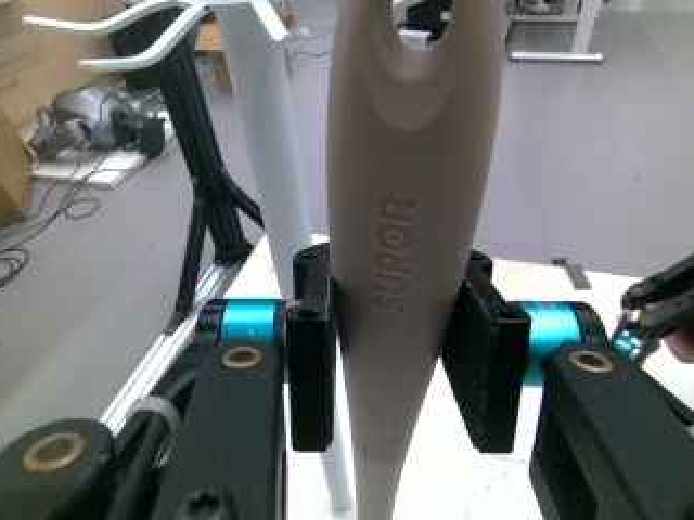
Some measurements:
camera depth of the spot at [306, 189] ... 1914 millimeters.
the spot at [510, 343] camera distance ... 79 millimeters.
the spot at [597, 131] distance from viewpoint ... 2105 millimeters.
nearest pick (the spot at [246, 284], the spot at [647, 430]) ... The spot at [647, 430].
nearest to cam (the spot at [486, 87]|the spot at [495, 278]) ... The spot at [486, 87].
